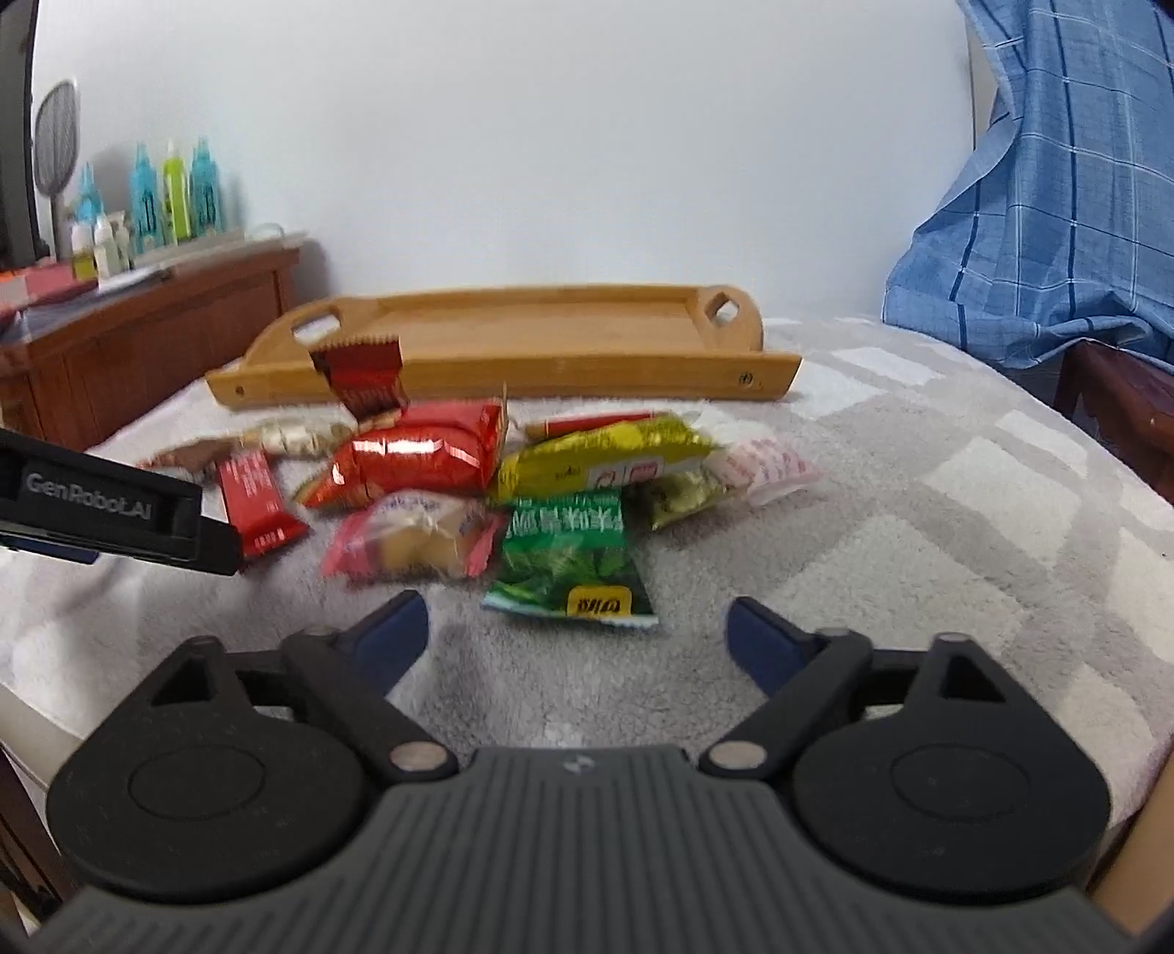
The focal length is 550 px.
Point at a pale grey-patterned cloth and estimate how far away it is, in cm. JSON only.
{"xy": [963, 508], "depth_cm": 20.6}
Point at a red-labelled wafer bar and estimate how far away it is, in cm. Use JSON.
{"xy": [254, 505], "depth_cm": 19.9}
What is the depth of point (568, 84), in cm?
61.7
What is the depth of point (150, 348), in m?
0.44
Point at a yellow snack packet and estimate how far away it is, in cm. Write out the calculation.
Location: (629, 452)
Edges: (593, 430), (606, 488)
Size in pixels = sqrt((606 - 593)^2 + (488 - 430)^2) = 59 px
Real size: about 1.9 cm
Distance from the camera = focal length * real size / size in pixels = 550 * 1.9 / 59 = 17.7 cm
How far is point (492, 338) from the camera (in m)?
0.40
